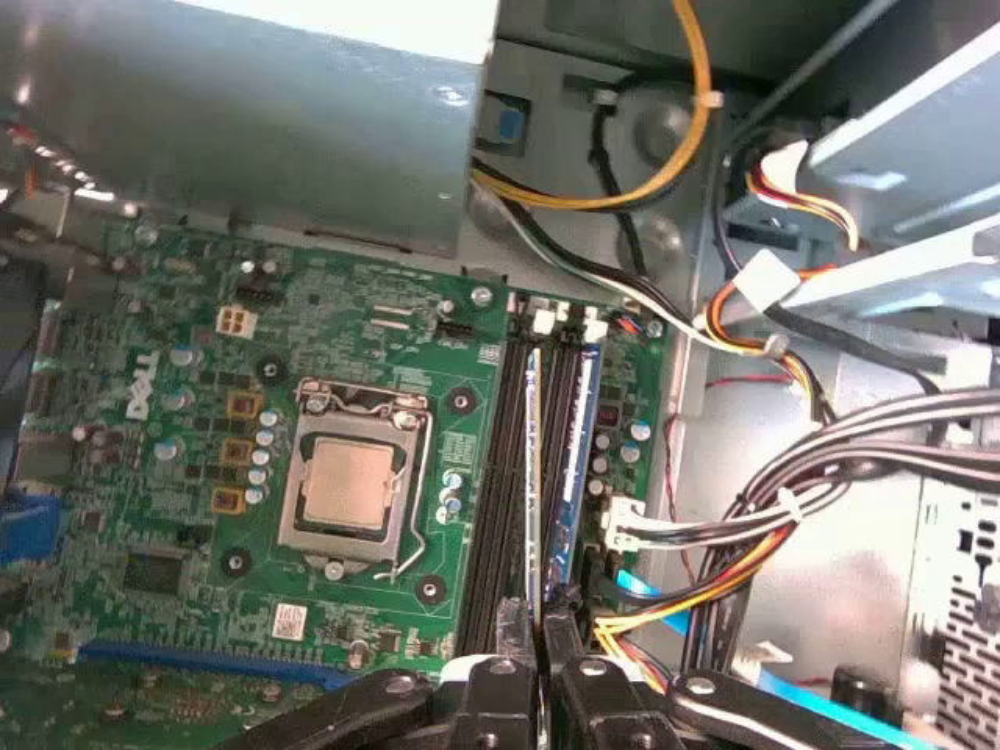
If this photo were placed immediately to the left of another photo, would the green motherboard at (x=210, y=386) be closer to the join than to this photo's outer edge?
no
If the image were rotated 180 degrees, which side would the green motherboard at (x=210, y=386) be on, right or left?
right
